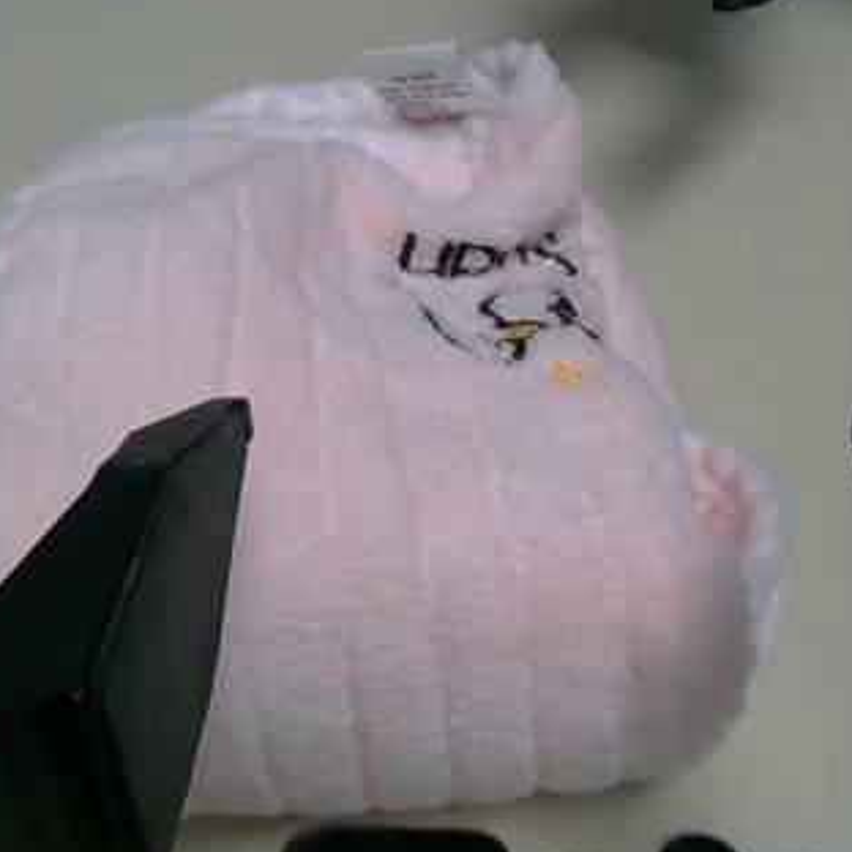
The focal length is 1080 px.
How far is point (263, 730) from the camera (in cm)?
16.5
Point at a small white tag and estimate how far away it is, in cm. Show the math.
Pixel: (424, 83)
Edge pixels: (375, 89), (470, 79)
Size in pixels = √((470 − 375)² + (89 − 79)²) = 96 px
True size ≈ 2.2 cm
Depth = focal length × true size ÷ size in pixels = 1080 × 2.2 ÷ 96 = 24.8 cm
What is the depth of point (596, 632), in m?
0.165
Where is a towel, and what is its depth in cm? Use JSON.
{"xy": [509, 577], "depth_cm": 16.4}
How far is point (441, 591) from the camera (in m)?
0.163
